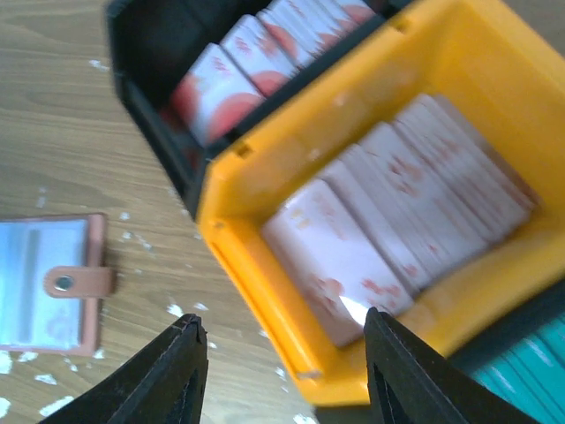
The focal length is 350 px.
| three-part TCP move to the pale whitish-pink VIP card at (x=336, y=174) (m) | 0.03 to the right, 0.00 up and 0.12 forward |
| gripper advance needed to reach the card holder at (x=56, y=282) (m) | 0.11 |
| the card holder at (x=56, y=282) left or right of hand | left |
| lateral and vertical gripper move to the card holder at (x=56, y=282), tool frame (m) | 0.15 to the left and 0.07 down |
